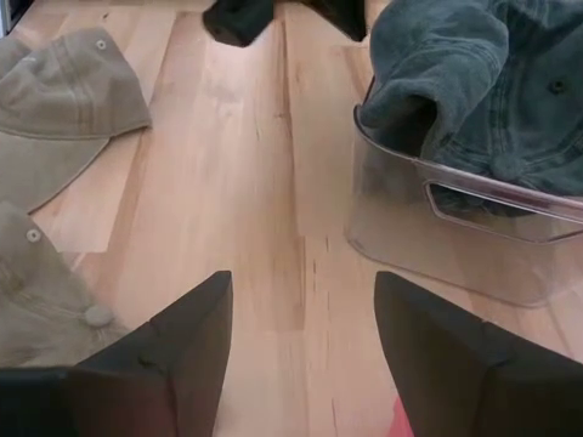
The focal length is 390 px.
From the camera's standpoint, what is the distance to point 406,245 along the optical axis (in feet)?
0.948

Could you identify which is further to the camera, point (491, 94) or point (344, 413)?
point (491, 94)

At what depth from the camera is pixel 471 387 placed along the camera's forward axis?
6.6 centimetres

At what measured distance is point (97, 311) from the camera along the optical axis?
0.242 m

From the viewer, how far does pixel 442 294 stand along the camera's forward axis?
10.46 inches

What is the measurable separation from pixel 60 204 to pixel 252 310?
17.9 cm

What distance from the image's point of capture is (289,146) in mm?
351

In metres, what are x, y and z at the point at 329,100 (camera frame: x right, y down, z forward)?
(0.037, -0.117, 0.394)

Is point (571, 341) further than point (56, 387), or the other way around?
point (571, 341)

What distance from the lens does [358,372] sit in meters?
0.233

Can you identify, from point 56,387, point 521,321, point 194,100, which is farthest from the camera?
point 194,100

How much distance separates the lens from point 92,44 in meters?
0.332

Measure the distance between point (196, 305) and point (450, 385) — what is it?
0.050 meters

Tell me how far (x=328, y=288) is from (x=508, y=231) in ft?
0.467

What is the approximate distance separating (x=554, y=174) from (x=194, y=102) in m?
0.305

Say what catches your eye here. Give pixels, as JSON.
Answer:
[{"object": "red tray", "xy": [405, 426]}]

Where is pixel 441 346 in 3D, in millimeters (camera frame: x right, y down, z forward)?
(28, 24, 75)

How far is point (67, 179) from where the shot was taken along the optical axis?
317mm
